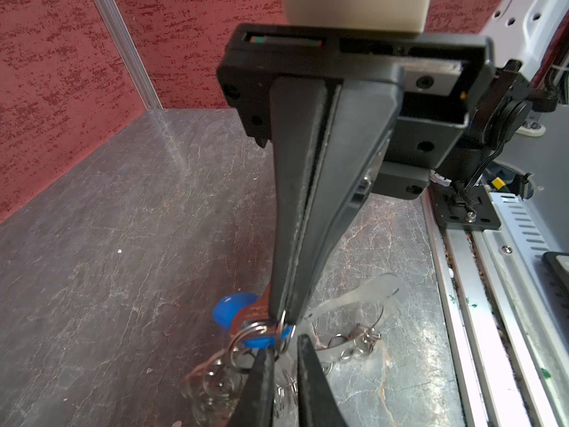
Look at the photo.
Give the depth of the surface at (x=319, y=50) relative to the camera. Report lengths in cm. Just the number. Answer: 8.8
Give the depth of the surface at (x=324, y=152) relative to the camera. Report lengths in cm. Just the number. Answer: 8.4
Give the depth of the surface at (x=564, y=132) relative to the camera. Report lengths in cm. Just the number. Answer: 41.4
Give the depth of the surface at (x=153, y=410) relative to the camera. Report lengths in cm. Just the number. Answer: 22.1
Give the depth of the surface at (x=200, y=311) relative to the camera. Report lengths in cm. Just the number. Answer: 27.9
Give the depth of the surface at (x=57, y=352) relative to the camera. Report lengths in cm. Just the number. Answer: 26.7
